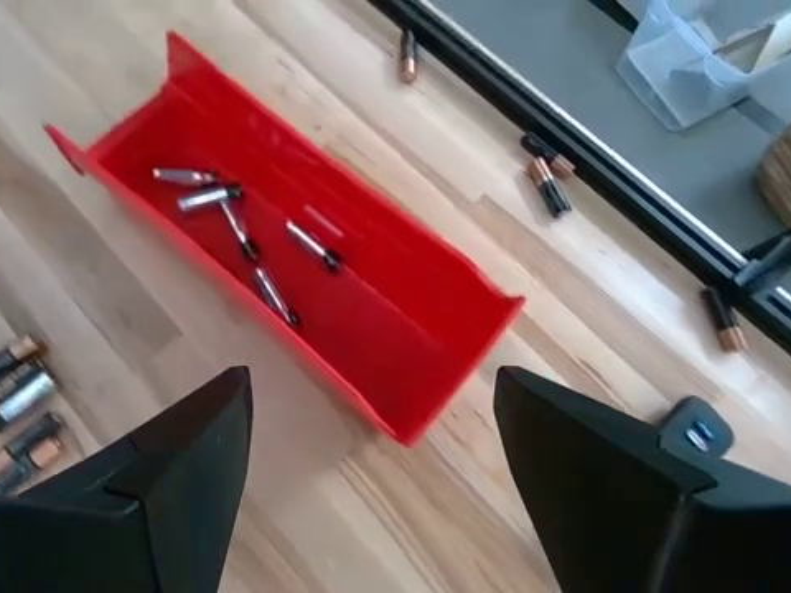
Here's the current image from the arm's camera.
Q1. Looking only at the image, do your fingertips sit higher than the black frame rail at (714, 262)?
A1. Nope

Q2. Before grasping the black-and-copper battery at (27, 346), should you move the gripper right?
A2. Nope

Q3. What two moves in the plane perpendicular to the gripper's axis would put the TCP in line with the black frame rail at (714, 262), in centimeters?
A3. 27 centimeters right and 6 centimeters down

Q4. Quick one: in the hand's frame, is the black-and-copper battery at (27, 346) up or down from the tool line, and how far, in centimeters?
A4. 10 centimeters down

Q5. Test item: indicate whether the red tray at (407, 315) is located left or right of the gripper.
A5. Right

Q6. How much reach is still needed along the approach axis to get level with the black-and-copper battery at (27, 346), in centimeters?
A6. 23 centimeters

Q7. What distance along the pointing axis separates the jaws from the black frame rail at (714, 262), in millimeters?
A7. 287 millimeters

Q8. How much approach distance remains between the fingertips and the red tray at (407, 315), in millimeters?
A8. 259 millimeters

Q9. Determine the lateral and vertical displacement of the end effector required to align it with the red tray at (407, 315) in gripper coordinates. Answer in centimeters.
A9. 4 centimeters right and 9 centimeters down

